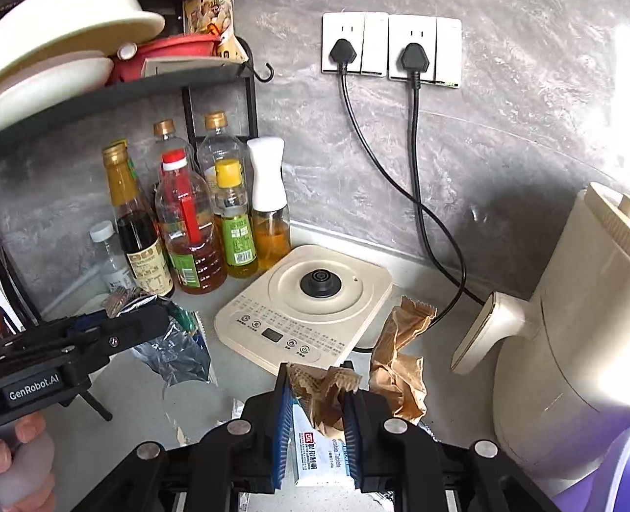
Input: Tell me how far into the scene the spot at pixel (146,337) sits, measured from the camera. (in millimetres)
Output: It's about 138 mm away.
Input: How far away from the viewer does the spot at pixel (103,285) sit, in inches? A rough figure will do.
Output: Roughly 17 in.
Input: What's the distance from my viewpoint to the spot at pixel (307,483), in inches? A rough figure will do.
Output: Its depth is about 8 in.
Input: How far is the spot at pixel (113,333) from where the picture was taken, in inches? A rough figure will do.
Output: Around 5 in.
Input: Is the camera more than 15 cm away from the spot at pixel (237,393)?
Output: Yes
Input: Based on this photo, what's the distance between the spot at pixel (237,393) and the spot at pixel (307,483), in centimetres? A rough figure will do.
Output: Somewhere around 14 cm.
